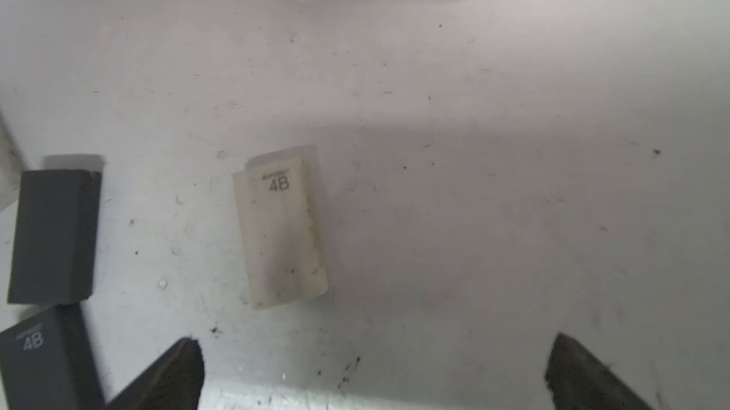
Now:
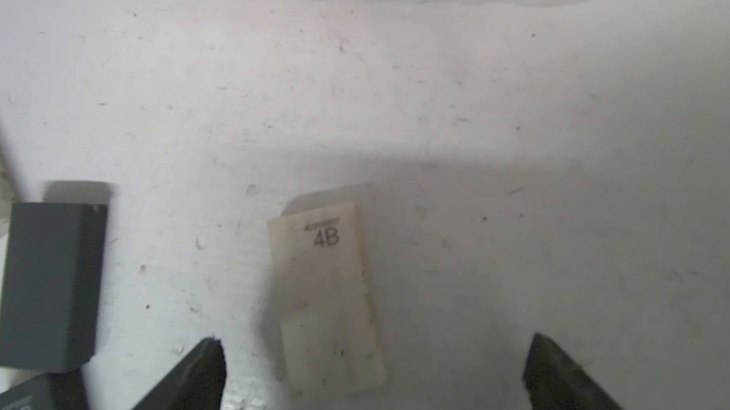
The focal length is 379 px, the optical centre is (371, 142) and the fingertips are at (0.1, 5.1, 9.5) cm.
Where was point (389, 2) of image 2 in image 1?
[328, 3]
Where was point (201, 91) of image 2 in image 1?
[178, 78]
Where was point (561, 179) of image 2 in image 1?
[463, 134]
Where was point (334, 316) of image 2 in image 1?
[286, 244]
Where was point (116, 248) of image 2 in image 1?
[109, 207]
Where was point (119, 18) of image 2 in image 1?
[108, 21]
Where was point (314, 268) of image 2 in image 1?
[270, 208]
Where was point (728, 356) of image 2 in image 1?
[586, 260]
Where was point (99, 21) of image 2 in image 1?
[91, 23]
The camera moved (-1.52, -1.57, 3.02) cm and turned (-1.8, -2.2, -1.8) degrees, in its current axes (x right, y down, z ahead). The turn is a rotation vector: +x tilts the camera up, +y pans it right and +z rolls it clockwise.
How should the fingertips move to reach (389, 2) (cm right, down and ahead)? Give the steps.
Same point in image 1: (328, 3)
Lens distortion: small
With the camera's turn undone = (328, 3) rotated by (1.8, 2.2, 1.8) degrees = (347, -11)
Parallax in x = 347 - 389 = -42 px
Pixels from centre = 347 - 371 = -24 px
Depth = (focal length * move right - pixels from centre * move ahead) / parallax = (379 * (-1.52) - (-24) * 3.02) / (-42) = (-576.08 - (-72.48)) / (-42) = -503.6 / (-42) = 12.0 cm
Right of the camera: about 0.6 cm
Down from the camera: about -4.1 cm
From the fingertips = (right, down, depth) - fingertips = (0.6, -4.1, 12.0) - (0.1, 5.1, 9.5) = (0.5, -9.2, 2.5) cm
Is that point where the fingertips would close? no
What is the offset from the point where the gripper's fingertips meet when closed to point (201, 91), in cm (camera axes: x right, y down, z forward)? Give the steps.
Same point in image 1: (178, 78)
Lens distortion: small
With the camera's turn undone = (178, 78) rotated by (1.8, 2.2, 1.8) degrees = (197, 61)
Parallax in y = 61 - 91 = -30 px
Pixels from centre = 61 - 142 = -81 px
Depth = (focal length * move down - pixels from centre * move ahead) / parallax = (379 * (-1.57) - (-81) * 3.02) / (-30) = (-595.03 - (-244.62)) / (-30) = -350.41 / (-30) = 11.7 cm
Right of the camera = (x - centre x) * depth / focal length = (201 - 371) * 11.7 / 379 = -5.2 cm
Down from the camera = (y - centre y) * depth / focal length = (91 - 142) * 11.7 / 379 = -1.6 cm
From the fingertips = (right, down, depth) - fingertips = (-5.2, -1.6, 11.7) - (0.1, 5.1, 9.5) = (-5.3, -6.7, 2.2) cm
Is that point where the fingertips would close? no
